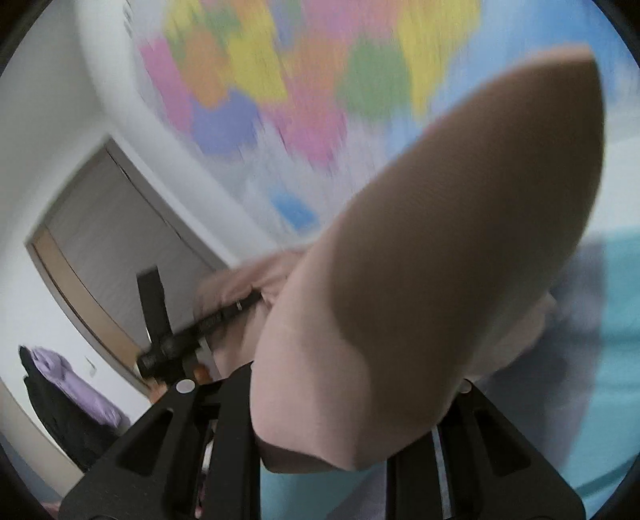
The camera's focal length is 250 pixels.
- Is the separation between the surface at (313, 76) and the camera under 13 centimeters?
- No.
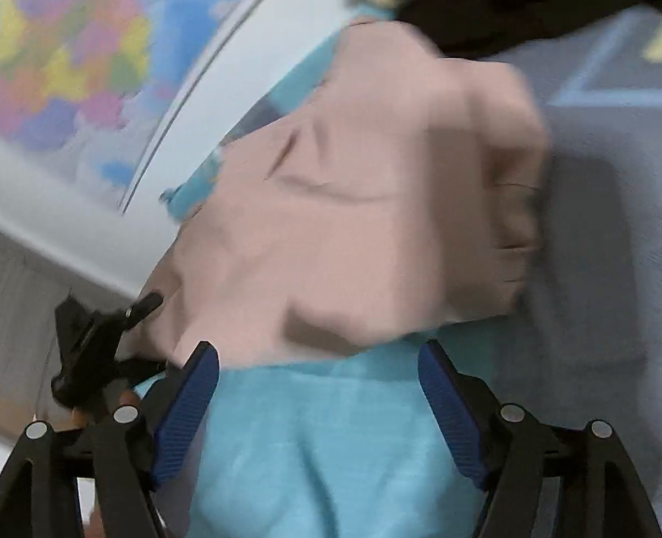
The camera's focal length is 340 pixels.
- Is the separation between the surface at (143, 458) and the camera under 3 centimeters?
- No.
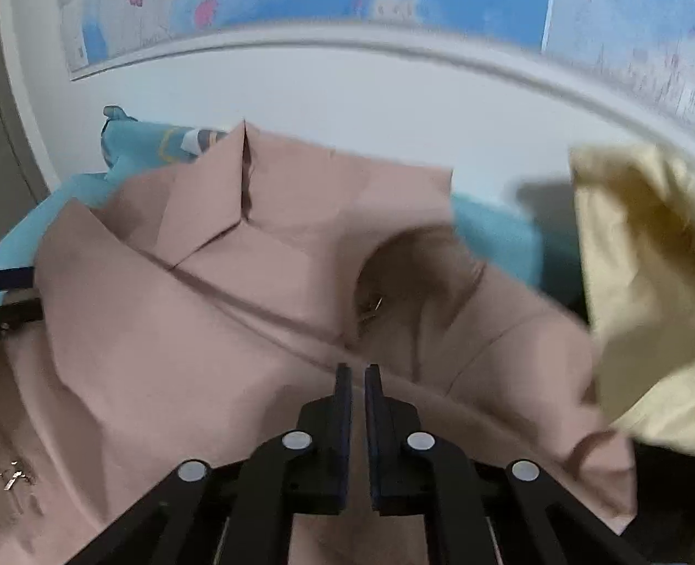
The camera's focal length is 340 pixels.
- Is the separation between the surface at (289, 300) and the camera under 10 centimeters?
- No.
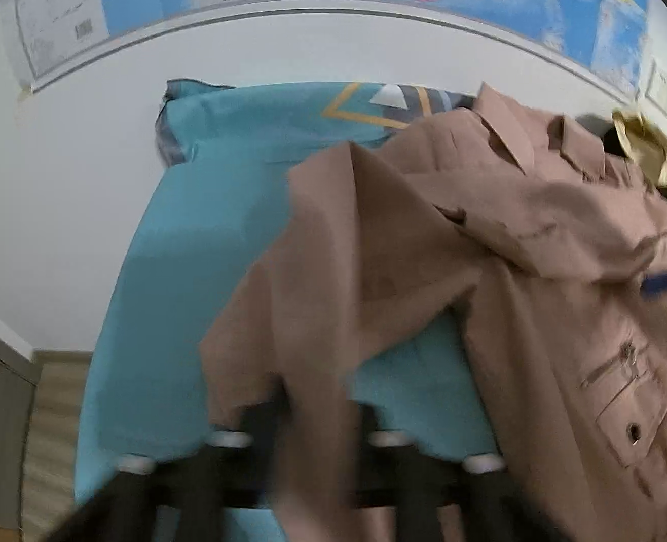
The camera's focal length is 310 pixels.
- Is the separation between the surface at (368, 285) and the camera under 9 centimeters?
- No.
